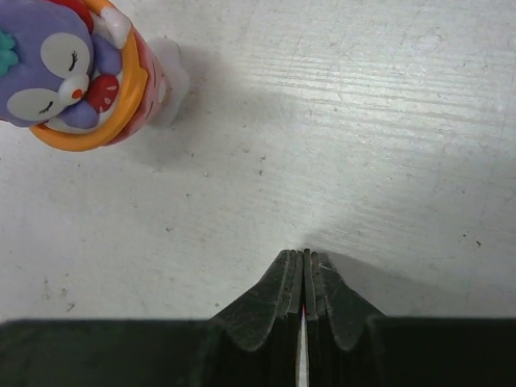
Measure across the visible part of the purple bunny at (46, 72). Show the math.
Actual size ~ 3.2 cm
Opposite edges: (44, 122), (50, 2)
Size in the image = sqrt((50 - 44)**2 + (122 - 2)**2) = 120 px
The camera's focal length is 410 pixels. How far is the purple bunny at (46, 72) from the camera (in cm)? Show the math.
Depth = focal length * actual size / size in the image = 410 * 3.2 / 120 = 10.9 cm
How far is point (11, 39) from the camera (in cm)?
10.0
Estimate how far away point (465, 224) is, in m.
0.14
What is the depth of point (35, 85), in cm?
10.6
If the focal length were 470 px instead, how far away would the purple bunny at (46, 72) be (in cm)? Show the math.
Depth = focal length * actual size / size in the image = 470 * 3.2 / 120 = 12.5 cm
